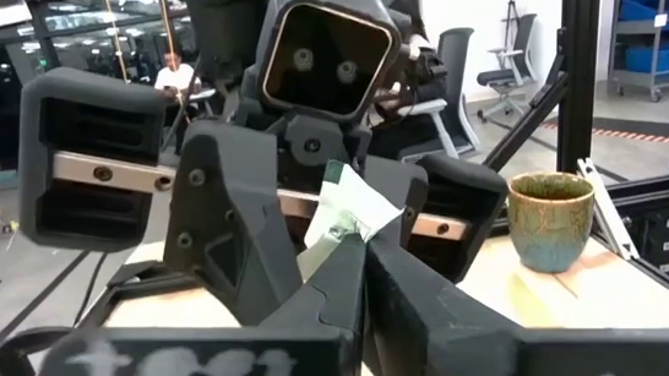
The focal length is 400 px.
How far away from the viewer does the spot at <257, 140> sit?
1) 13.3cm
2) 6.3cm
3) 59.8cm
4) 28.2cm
1
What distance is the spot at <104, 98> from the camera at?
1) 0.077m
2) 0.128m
2
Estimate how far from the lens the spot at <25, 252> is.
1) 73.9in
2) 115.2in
2
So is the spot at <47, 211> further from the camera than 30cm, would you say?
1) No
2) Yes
1
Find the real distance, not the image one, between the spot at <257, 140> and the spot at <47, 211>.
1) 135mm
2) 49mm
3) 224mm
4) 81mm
4
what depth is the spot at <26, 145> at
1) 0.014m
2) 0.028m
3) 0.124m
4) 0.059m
3
